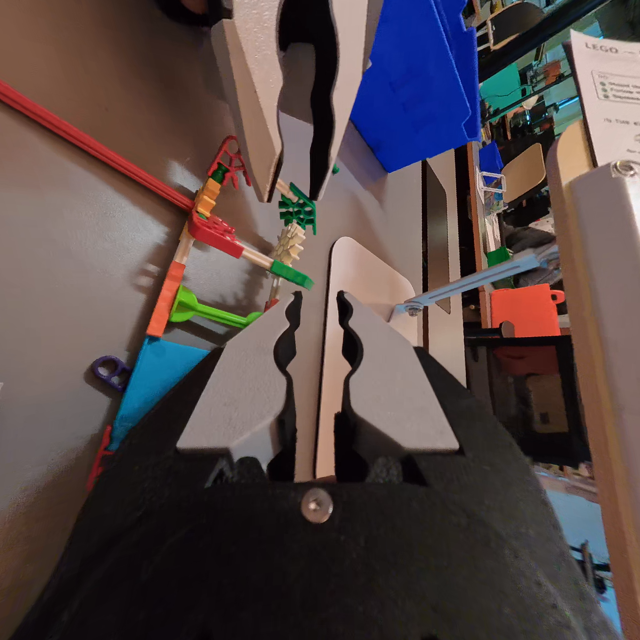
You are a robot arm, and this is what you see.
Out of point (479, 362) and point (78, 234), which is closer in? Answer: Point (78, 234).
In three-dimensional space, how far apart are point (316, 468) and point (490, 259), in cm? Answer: 188.5 cm.
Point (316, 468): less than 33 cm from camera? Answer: Yes.
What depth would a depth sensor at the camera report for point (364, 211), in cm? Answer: 29.1 cm.
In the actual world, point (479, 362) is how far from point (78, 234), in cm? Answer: 136.3 cm.
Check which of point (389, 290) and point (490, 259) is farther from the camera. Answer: Point (490, 259).
